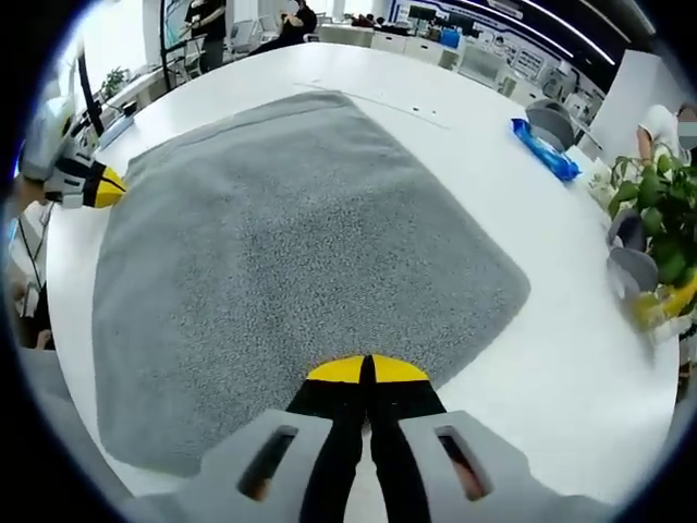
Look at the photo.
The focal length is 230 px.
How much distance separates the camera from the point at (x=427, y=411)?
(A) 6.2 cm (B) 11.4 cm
A
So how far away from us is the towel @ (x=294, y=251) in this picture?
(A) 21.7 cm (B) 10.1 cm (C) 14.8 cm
C
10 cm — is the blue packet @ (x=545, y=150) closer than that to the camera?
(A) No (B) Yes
A
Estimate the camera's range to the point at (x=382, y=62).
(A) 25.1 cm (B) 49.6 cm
B
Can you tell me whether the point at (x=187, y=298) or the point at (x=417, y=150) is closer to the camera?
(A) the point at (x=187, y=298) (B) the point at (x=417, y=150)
A
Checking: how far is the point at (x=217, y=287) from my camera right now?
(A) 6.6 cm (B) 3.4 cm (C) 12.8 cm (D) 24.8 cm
C
